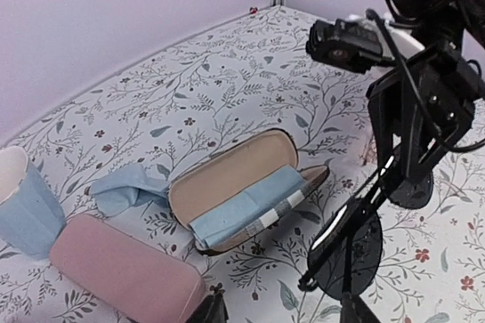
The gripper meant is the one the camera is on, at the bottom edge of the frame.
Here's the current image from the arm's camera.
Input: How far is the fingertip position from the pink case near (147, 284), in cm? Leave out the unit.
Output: 18.9
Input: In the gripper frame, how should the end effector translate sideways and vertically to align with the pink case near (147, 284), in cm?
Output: left by 11.8; down by 11.3
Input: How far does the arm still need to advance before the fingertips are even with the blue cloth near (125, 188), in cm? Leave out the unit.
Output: 19.5
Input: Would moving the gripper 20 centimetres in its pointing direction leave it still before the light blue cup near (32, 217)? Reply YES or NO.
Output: NO
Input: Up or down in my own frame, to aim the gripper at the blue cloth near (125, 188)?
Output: down
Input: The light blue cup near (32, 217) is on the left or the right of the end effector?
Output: left
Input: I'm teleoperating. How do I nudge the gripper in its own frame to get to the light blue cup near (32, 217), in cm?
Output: left by 23.4; down by 5.7; forward by 10.3
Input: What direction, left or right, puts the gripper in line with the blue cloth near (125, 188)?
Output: left
